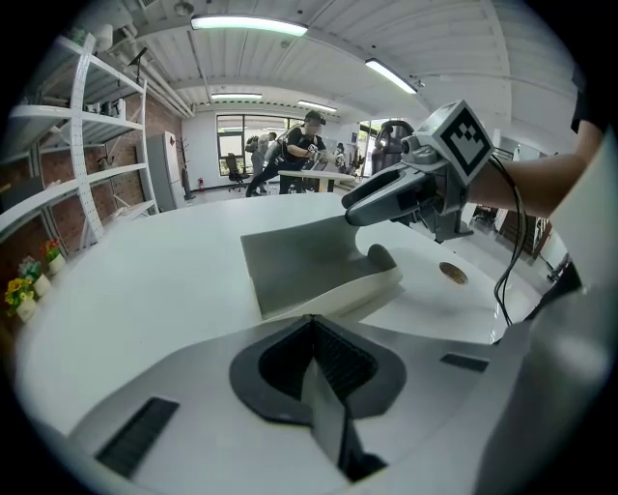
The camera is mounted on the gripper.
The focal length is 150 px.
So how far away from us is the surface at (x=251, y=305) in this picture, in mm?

141mm

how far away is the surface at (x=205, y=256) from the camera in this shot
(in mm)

200mm

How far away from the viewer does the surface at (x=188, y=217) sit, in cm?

32.1cm

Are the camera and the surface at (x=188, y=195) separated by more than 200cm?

yep

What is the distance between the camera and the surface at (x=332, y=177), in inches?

62.1in

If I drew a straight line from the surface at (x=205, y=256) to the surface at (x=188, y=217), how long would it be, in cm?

22.3cm

